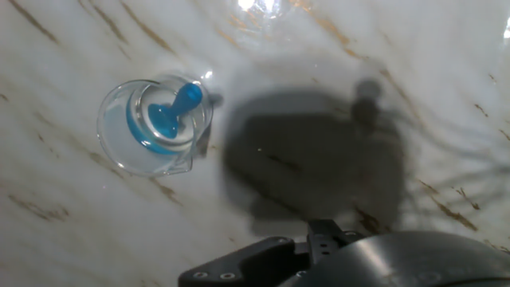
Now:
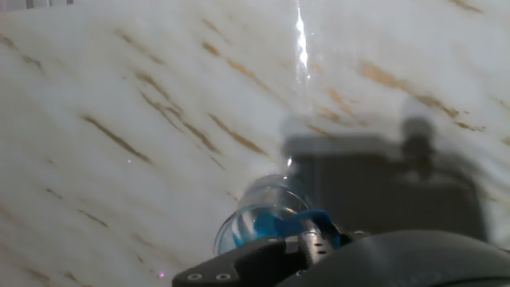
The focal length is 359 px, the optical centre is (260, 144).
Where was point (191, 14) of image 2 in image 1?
out of view
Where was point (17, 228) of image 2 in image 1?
out of view
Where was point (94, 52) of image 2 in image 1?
out of view
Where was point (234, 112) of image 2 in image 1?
[145, 4]
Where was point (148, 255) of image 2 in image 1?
[46, 132]
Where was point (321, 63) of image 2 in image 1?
out of view
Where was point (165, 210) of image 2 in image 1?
[67, 91]
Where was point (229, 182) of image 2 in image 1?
[133, 73]
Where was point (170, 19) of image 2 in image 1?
out of view
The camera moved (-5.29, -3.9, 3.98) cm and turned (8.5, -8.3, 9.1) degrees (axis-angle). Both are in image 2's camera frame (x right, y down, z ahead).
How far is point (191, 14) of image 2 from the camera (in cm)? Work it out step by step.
Same point in image 1: out of view, so can't triangulate
Estimated depth: about 35.9 cm
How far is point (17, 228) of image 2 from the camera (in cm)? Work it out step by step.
Same point in image 1: out of view, so can't triangulate
Estimated depth: about 41.5 cm
